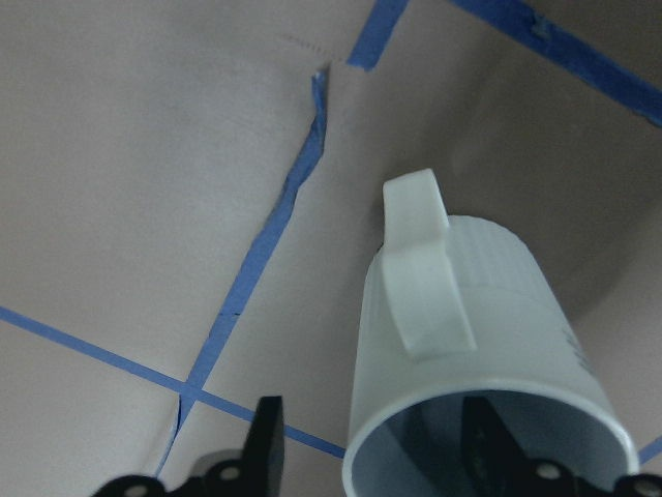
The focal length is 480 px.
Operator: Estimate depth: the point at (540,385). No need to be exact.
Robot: 12 cm
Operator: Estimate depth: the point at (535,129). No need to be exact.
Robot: 18 cm
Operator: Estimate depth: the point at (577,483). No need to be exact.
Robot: 11 cm
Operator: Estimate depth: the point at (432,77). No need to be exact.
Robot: 17 cm
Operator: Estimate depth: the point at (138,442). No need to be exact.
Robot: 30 cm
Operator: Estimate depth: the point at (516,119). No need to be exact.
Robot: 18 cm
